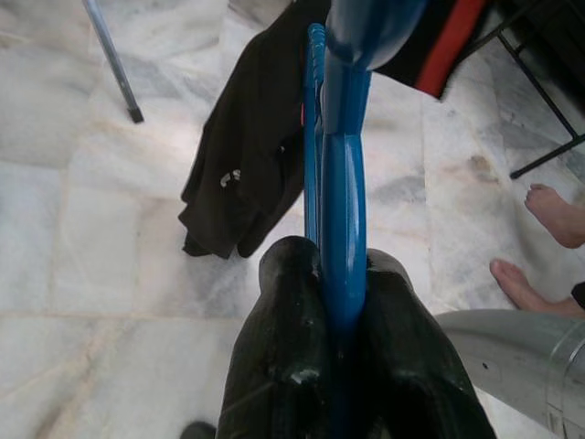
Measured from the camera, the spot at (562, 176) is 126.0 centimetres away.
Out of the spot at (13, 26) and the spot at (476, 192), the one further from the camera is the spot at (476, 192).
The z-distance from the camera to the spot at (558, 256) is 111.6 centimetres.
